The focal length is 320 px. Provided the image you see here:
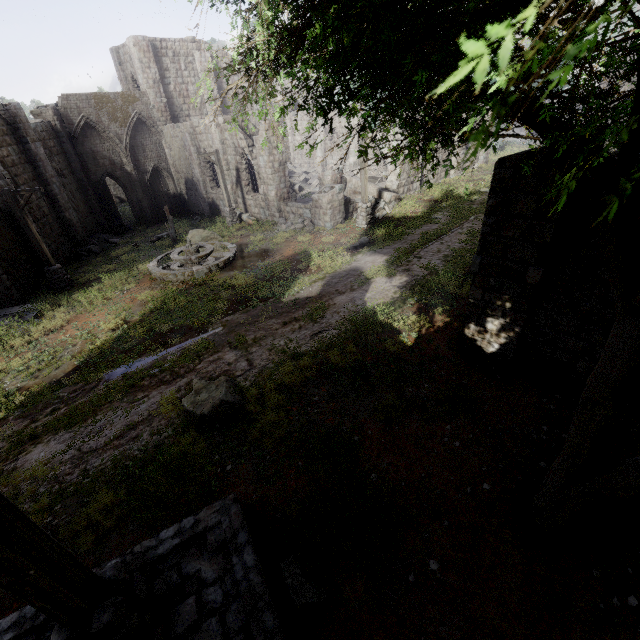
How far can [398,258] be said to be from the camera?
1347cm

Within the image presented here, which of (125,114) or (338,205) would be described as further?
(125,114)

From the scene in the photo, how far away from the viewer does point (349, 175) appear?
24016 millimetres

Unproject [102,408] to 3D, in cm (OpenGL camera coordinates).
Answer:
(-559, -228, -823)

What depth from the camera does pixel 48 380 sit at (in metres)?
9.59

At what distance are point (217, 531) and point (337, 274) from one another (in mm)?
9808

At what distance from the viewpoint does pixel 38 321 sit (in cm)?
1296

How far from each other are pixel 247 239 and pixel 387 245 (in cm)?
838

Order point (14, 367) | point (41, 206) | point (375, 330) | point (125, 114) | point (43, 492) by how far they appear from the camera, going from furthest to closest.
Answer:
point (125, 114)
point (41, 206)
point (14, 367)
point (375, 330)
point (43, 492)

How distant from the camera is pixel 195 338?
10367 millimetres

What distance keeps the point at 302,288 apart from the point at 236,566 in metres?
9.27

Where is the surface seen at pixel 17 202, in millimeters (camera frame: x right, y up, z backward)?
(-13301, 5166, -14070)

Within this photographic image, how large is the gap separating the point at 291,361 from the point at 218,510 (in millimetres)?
4366

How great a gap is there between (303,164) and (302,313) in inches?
1267

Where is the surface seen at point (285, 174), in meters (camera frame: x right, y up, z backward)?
(-2.20, 9.26, -20.38)

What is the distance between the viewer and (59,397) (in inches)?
344

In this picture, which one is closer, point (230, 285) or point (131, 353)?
point (131, 353)

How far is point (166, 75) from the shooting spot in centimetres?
2708

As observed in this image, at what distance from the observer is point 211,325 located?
36.2 feet

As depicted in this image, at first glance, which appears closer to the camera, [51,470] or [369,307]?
[51,470]

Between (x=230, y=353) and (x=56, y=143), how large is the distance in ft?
80.0

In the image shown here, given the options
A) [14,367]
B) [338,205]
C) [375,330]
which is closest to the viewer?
[375,330]

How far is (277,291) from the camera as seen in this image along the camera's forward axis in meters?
12.4
